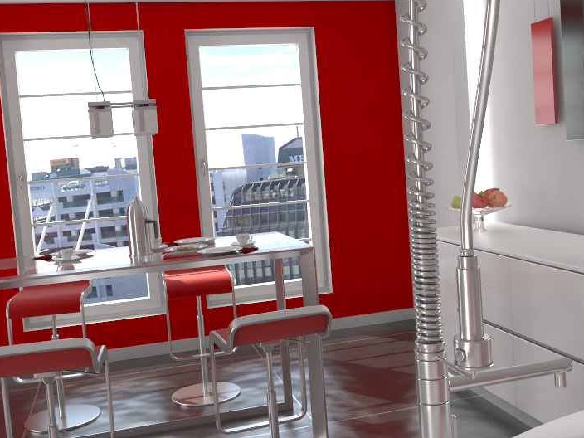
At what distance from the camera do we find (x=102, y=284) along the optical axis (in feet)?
18.3

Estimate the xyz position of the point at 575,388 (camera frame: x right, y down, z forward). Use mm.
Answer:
(1223, 733, 3140)

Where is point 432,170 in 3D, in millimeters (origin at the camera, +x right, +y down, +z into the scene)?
(1051, -363, 5450)

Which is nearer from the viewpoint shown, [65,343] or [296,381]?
[65,343]

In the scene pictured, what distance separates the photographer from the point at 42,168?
542cm

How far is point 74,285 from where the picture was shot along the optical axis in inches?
174

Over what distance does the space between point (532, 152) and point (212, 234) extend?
250 centimetres

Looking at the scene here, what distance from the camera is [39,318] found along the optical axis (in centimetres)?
548

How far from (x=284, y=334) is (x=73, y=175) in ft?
10.4

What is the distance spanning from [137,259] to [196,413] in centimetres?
124

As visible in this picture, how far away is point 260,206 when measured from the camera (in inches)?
229

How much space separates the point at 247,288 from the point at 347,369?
4.27 feet

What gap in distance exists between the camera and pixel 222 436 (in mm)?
3858

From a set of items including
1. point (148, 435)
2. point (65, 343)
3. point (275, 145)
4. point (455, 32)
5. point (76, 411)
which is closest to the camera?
point (65, 343)

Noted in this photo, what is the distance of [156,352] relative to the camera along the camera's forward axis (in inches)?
219

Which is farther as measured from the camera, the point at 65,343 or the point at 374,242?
the point at 374,242

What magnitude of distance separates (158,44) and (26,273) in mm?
2665

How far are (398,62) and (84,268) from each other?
3488 mm

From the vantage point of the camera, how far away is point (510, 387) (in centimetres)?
369

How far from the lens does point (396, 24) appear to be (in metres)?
5.84

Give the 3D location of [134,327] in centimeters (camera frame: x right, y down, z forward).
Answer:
(-116, 80, 553)

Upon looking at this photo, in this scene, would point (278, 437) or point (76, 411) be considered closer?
point (278, 437)

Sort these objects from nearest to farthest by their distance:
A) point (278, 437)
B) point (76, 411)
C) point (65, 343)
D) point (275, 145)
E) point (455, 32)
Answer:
point (65, 343) < point (278, 437) < point (76, 411) < point (455, 32) < point (275, 145)
